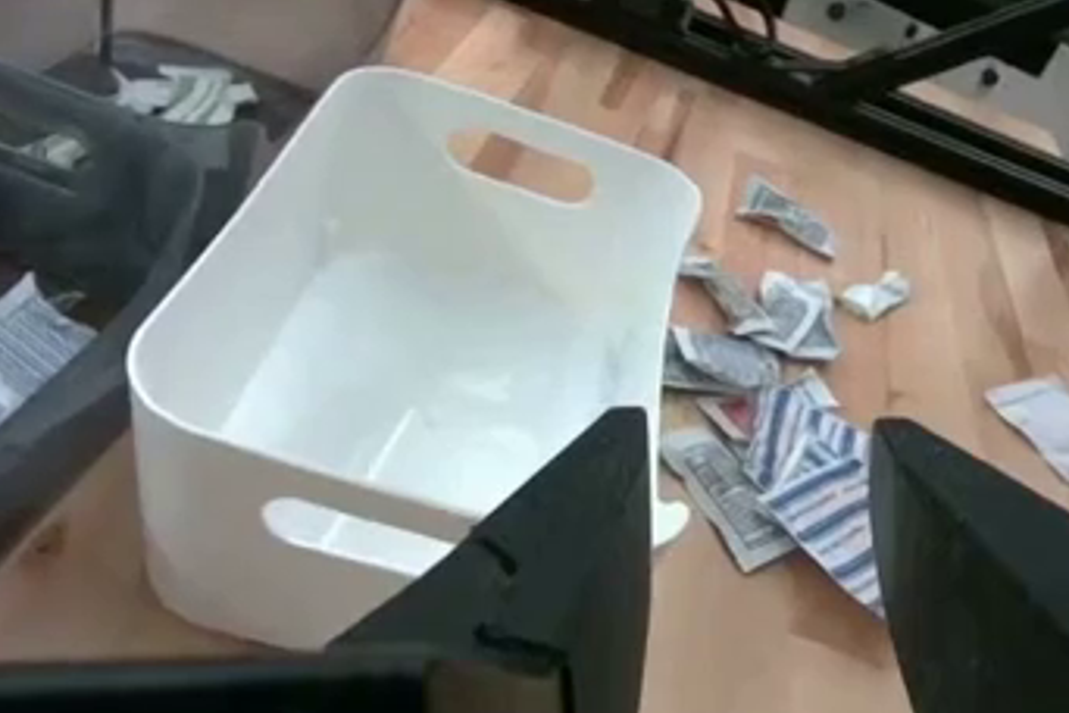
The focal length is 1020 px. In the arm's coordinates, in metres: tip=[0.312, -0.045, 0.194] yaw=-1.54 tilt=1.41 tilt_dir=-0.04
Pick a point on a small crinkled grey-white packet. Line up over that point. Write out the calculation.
Small crinkled grey-white packet: pixel (1042, 411)
Going straight down, the gripper lands: below the picture
Error right in the picture ≈ 0.245 m
Error up in the picture ≈ 0.315 m
Picture right, in the arm's axes = (cos(yaw), sin(yaw)) = (cos(-1.54), sin(-1.54)) = (0.031, -1.000)
Picture up, in the arm's axes = (-sin(yaw), cos(yaw)) = (1.000, 0.031)
Move = error right * picture right + error up * picture up = 0.245 * (0.031, -1.000) + 0.315 * (1.000, 0.031) = (0.323, -0.235) m
Target = tip + move = (0.312, -0.045) + (0.323, -0.235) = (0.635, -0.280) m
Length of the move = sqrt(0.323^2 + (-0.235)^2) = 0.399 m
Lined up before moving (within 0.02 m)? 0.399 >= 0.02, so no
